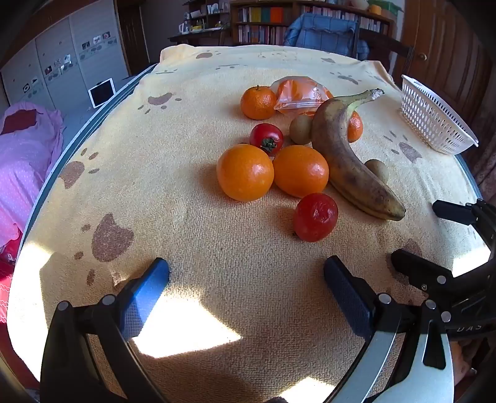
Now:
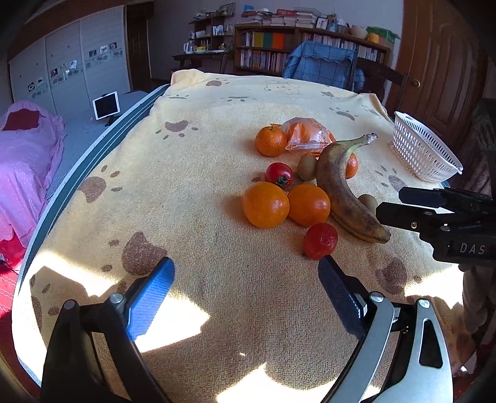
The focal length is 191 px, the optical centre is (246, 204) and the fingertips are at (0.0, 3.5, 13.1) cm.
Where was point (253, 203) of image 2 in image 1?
[227, 169]
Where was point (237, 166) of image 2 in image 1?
[219, 132]
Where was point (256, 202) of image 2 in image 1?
[231, 169]
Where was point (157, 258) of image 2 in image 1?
[124, 241]
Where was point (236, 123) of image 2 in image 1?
[223, 89]
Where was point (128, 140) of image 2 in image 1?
[108, 120]
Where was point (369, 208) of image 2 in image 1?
[378, 176]
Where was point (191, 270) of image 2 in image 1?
[158, 255]
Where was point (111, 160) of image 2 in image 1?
[91, 142]
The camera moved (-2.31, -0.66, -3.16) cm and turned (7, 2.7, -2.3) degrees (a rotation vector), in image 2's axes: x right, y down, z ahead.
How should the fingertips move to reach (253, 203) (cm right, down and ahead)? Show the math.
Same point in image 1: (227, 169)
Lens distortion: small
Corrected for the turn = (227, 169) rotated by (-7, -2.7, 2.3) degrees = (219, 192)
Parallax in x = 219 - 253 = -34 px
Pixels from centre = 219 - 246 = -27 px
Depth = (focal length · move right - pixels from centre · move ahead) / parallax = (191 · (-2.31) - (-27) · (-3.16)) / (-34) = (-441.21 - 85.32) / (-34) = -526.53 / (-34) = 15.5 cm
Right of the camera = (x - centre x) · depth / focal length = (253 - 246) · 15.5 / 191 = 0.6 cm
Down from the camera = (y - centre y) · depth / focal length = (203 - 204) · 15.5 / 191 = -0.1 cm
From the fingertips = (right, down, depth) - fingertips = (0.6, -0.1, 15.5) - (0.0, 3.5, 13.1) = (0.6, -3.6, 2.4) cm
Is that point where the fingertips would close? no
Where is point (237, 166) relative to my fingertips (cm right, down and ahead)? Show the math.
Same point in image 1: (219, 132)
Lens distortion: small
Corrected for the turn = (219, 132) rotated by (-7, -2.7, 2.3) degrees = (213, 156)
Parallax in x = 213 - 237 = -24 px
Pixels from centre = 213 - 246 = -33 px
Depth = (focal length · move right - pixels from centre · move ahead) / parallax = (191 · (-2.31) - (-33) · (-3.16)) / (-24) = (-441.21 - 104.28) / (-24) = -545.49 / (-24) = 22.7 cm
Right of the camera = (x - centre x) · depth / focal length = (237 - 246) · 22.7 / 191 = -1.1 cm
Down from the camera = (y - centre y) · depth / focal length = (166 - 204) · 22.7 / 191 = -4.5 cm
From the fingertips = (right, down, depth) - fingertips = (-1.1, -4.5, 22.7) - (0.0, 3.5, 13.1) = (-1.1, -8.0, 9.6) cm
Is that point where the fingertips would close? no
